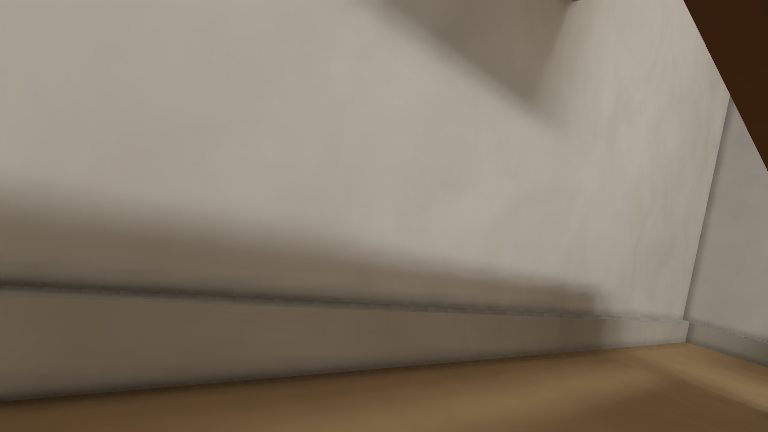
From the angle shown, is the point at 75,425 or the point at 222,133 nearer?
the point at 75,425

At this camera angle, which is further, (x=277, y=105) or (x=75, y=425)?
(x=277, y=105)

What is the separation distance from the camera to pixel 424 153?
34.50 inches

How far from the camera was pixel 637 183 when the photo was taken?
1.685 meters

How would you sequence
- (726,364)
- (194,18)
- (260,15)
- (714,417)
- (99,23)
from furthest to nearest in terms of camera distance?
(726,364), (714,417), (260,15), (194,18), (99,23)

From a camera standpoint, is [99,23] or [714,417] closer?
[99,23]

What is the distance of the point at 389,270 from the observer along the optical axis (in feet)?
2.807

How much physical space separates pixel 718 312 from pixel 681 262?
1.305 feet

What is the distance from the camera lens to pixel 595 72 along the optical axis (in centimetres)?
132.4

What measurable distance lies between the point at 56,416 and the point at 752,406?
1688 millimetres

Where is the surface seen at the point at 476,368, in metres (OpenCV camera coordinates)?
(0.223, 0.367, 0.950)

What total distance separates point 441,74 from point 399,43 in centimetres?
13.2

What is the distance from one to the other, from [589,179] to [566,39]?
1.603 ft

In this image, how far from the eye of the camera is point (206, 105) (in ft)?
1.918

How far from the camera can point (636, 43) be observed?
1498 millimetres

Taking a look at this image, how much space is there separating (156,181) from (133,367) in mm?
252

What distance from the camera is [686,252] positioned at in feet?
7.531

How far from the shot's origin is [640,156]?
1668 millimetres

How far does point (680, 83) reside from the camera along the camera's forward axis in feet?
6.110

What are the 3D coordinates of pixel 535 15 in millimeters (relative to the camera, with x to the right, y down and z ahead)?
(411, -544, 1070)

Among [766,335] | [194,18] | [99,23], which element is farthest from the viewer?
[766,335]

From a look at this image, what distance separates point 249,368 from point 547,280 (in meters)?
1.011

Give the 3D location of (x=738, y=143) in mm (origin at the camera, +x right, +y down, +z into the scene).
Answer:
(2142, -438, 2382)
